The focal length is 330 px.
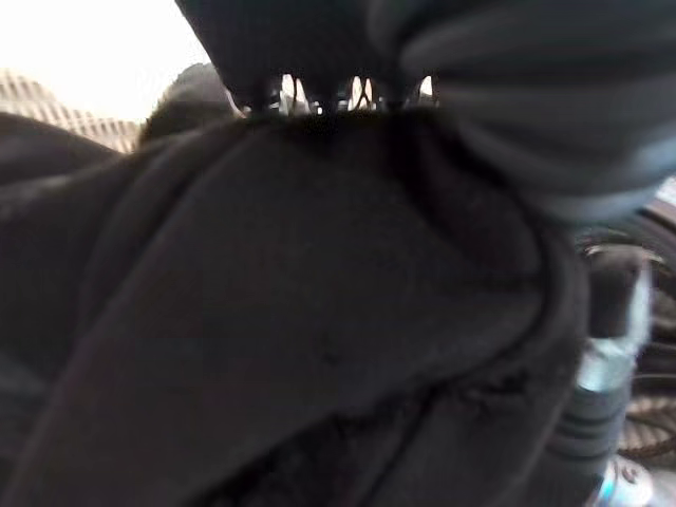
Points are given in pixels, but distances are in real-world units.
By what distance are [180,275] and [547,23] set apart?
7.4 cm

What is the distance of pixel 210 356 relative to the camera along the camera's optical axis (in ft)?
0.21

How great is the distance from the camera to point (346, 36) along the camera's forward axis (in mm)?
66

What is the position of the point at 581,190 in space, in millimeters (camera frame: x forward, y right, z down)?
(63, 45, -15)

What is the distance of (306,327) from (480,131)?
0.166 ft

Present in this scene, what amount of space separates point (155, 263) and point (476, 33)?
7.2 cm

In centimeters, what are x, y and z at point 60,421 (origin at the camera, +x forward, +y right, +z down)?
(6.4, -5.5, 2.9)

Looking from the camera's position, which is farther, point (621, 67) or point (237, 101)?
point (237, 101)

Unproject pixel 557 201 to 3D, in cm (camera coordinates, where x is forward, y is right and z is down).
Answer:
(6.6, 4.2, -1.4)

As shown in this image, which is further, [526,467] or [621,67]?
[526,467]

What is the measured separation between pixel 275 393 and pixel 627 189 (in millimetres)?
75

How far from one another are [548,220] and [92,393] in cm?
9.8

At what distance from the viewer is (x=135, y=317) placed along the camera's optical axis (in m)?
0.07

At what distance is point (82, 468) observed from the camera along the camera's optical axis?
61mm

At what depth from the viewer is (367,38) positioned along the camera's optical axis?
0.06m

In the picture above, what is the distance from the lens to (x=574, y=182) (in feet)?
0.20

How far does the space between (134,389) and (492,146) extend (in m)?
0.08

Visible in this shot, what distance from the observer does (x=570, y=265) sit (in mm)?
69

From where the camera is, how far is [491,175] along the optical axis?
7.0 cm

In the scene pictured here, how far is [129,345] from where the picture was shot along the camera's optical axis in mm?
66
